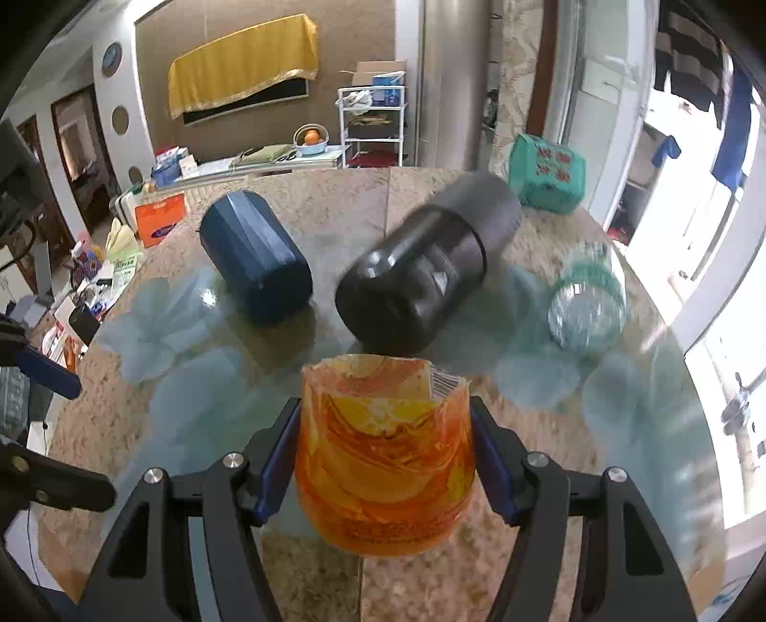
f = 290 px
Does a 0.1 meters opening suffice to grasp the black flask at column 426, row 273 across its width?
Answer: yes
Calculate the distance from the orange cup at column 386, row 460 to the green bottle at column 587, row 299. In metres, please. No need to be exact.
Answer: 0.18
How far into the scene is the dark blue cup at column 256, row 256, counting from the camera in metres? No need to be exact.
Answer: 0.20
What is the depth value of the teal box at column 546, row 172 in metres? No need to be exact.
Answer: 0.30
